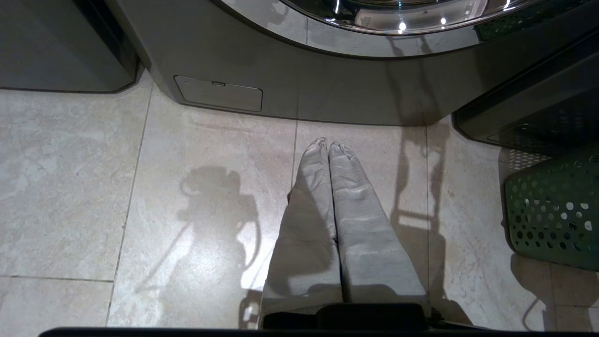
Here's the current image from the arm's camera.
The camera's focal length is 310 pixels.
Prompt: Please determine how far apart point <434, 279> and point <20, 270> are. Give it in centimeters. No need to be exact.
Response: 86 cm

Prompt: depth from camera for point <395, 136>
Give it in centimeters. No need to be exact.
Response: 76 cm

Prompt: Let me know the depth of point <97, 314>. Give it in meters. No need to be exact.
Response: 0.59 m

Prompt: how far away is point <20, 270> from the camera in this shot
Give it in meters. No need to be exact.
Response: 0.59 m

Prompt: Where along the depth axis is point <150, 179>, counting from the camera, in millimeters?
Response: 654 mm

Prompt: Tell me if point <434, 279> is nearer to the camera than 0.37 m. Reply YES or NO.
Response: NO

